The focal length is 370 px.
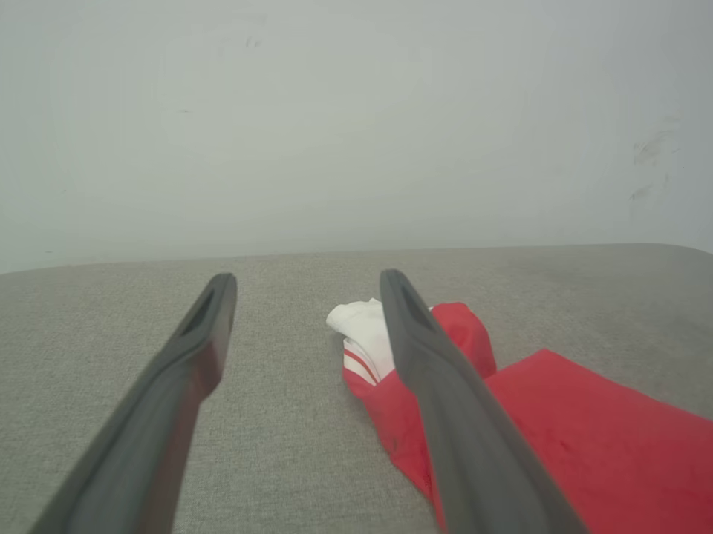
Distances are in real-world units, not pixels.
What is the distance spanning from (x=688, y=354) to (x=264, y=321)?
0.395 meters

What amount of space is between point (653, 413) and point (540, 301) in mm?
195

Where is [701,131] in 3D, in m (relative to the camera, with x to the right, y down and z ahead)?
(0.674, -0.265, 0.727)

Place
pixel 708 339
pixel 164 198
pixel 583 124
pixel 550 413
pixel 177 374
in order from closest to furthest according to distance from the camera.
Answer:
1. pixel 177 374
2. pixel 550 413
3. pixel 708 339
4. pixel 164 198
5. pixel 583 124

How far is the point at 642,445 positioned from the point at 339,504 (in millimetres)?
169

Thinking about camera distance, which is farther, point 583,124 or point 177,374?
point 583,124

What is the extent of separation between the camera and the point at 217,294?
0.285 ft

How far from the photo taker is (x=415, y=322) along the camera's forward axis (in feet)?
0.280

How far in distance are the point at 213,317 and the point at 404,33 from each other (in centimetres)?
58.6

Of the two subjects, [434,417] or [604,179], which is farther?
[604,179]

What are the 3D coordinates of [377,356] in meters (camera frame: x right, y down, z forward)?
(0.014, 0.065, 0.270)

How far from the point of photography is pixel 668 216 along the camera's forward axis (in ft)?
2.690

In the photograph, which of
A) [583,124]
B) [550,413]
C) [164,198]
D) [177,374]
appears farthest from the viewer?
[583,124]

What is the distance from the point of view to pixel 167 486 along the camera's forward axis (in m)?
0.059

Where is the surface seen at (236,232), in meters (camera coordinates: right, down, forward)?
(-0.217, -0.063, 0.637)

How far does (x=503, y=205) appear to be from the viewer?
71.9 centimetres

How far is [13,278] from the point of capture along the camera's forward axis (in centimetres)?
41.3

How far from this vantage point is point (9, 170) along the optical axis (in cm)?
50.7

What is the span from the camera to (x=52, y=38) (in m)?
0.436

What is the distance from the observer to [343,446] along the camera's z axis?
244mm

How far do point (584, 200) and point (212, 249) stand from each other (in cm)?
73.2

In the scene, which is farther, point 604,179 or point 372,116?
point 604,179

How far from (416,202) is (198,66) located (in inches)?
16.54
